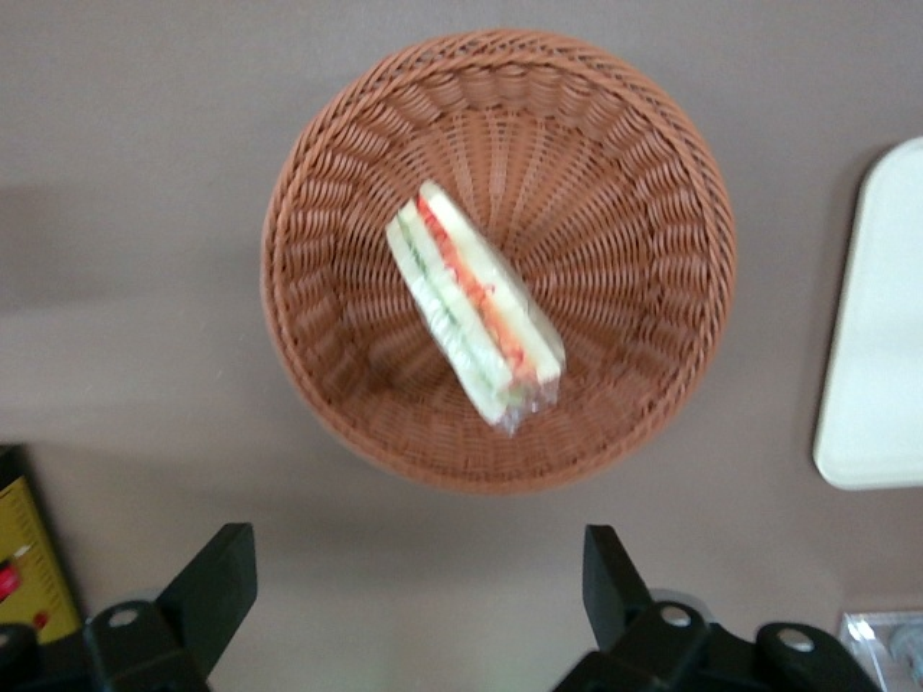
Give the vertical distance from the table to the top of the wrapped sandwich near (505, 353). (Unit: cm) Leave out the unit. 12.9
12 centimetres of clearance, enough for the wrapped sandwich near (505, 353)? Yes
